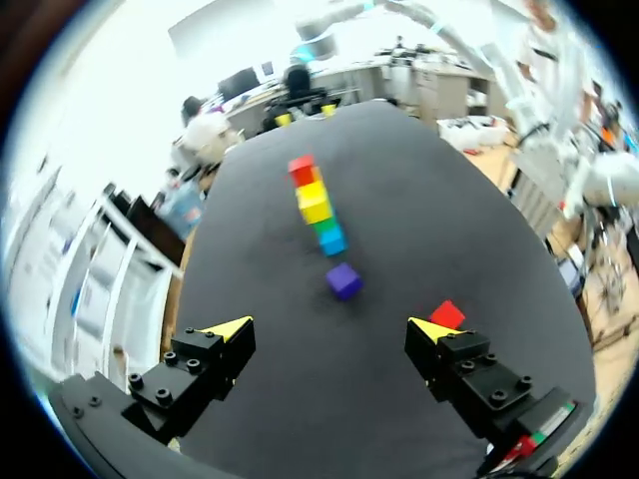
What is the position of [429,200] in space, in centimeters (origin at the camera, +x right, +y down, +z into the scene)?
(17.7, -7.8, 33.5)

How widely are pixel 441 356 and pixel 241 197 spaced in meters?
0.527

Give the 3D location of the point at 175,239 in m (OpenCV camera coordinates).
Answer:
(-1.455, -0.048, 1.598)

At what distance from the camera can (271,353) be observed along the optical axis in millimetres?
244

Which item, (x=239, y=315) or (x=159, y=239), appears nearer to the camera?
(x=239, y=315)

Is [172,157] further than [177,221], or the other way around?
[172,157]

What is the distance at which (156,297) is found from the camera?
120.0 cm

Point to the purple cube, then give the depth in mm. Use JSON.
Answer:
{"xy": [342, 281], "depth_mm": 253}

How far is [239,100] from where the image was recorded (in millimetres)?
2036

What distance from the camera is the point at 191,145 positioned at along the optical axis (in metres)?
1.598

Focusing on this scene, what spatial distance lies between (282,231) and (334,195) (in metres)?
0.122

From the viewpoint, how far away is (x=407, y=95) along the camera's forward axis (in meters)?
2.060

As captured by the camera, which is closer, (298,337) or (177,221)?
(298,337)

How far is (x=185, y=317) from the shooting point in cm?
30.8

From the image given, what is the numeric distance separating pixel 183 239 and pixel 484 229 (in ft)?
7.349

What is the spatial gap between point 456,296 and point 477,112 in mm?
2520

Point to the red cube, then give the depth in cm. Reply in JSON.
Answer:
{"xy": [447, 313], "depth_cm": 19.4}

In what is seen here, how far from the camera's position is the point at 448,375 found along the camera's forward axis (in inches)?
2.21

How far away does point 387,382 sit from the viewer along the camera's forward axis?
19.1cm
